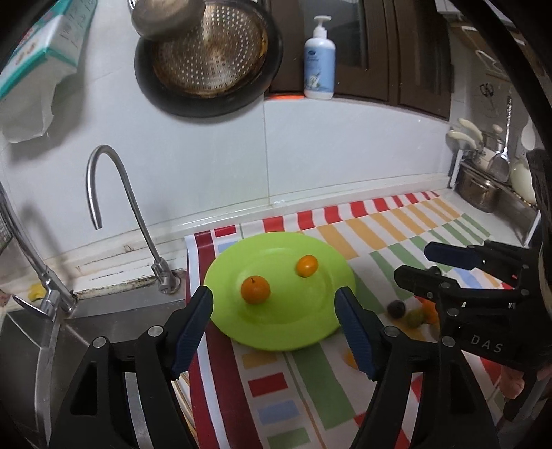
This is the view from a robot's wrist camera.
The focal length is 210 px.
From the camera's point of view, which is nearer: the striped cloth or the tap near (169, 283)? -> striped cloth
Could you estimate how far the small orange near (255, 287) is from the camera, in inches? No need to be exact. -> 11
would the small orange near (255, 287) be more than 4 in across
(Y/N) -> N
